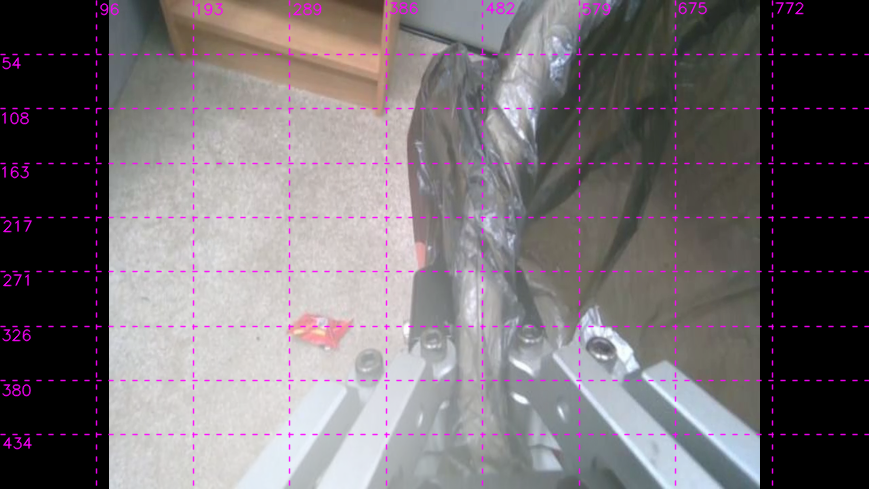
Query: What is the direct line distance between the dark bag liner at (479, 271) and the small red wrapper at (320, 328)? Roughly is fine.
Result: 37 centimetres
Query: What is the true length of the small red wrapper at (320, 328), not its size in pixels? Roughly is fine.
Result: 7 centimetres
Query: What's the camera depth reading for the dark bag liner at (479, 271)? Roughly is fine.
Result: 11 centimetres
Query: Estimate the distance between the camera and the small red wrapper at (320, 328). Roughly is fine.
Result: 44 centimetres
